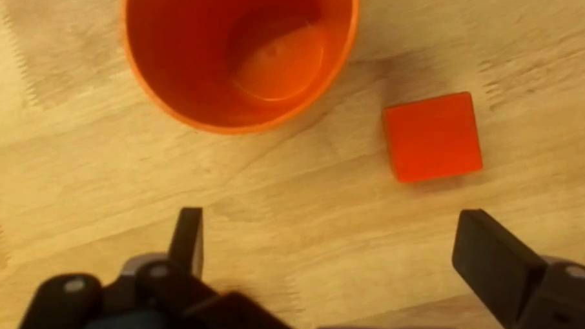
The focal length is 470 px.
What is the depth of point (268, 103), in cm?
22.7
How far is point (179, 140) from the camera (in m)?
0.245
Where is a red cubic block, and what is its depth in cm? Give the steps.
Position in the image: (431, 131)
Edges: (389, 146), (476, 130)
Span in pixels = √((476 − 389)² + (146 − 130)²) = 88 px
Physical span ≈ 3.4 cm
Distance from the camera = focal length × physical span / span in pixels = 470 × 3.4 / 88 = 18.2 cm
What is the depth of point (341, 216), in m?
0.230
